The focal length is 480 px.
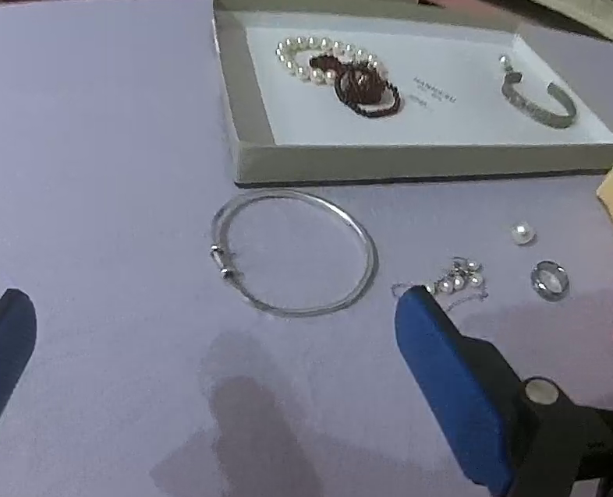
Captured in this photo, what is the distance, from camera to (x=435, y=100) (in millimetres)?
317

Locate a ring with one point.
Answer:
(551, 280)

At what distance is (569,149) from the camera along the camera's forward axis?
0.870ft

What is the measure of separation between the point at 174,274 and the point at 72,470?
0.301ft

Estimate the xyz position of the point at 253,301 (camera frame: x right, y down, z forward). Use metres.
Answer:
(-0.021, 0.022, 0.194)

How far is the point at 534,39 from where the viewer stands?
1.480ft

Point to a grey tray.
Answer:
[249, 119]

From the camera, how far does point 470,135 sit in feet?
0.98

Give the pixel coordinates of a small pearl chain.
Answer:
(458, 279)

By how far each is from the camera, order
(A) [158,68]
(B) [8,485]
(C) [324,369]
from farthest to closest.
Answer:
(A) [158,68] → (C) [324,369] → (B) [8,485]

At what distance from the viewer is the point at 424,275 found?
0.22 metres

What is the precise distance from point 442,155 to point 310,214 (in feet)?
0.26

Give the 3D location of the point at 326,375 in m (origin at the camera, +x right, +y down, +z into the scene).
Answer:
(0.009, 0.048, 0.180)

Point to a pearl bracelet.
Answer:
[313, 45]

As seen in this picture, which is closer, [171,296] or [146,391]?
[146,391]

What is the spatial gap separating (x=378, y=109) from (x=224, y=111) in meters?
0.10

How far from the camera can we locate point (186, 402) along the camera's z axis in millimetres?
162

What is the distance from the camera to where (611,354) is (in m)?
0.20

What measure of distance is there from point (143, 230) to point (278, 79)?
0.15m

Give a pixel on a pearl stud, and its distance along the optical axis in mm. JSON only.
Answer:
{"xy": [524, 236], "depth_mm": 237}

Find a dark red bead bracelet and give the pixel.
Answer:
[364,92]

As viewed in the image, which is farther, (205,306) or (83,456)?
(205,306)

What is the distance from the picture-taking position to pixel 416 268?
0.721 ft
